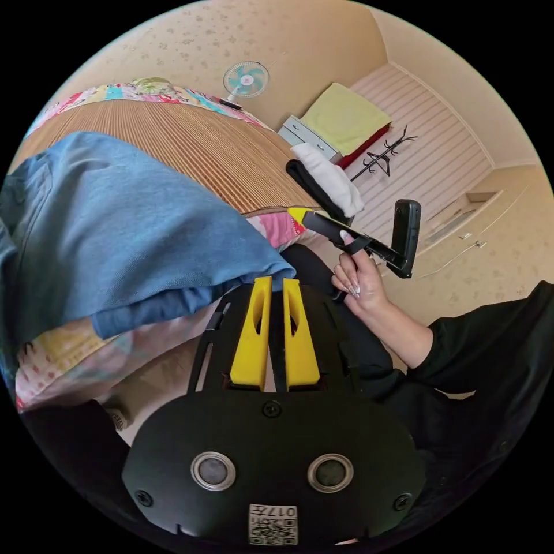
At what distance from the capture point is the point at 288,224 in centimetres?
41.2

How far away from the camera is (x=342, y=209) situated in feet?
2.277

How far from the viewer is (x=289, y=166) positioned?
659 mm

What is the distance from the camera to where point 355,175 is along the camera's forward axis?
7.239ft

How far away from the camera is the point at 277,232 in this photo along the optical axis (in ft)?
1.221

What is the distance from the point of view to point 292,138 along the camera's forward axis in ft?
6.421

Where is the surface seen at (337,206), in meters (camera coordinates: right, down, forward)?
(0.278, -0.370, 0.698)

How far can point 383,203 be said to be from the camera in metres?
2.256

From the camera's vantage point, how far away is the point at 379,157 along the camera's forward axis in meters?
1.817

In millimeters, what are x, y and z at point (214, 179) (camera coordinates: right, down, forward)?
(-145, -233, 302)

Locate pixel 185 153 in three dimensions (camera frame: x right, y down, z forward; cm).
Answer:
(-23.3, -32.3, 28.3)

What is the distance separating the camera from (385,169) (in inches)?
75.64
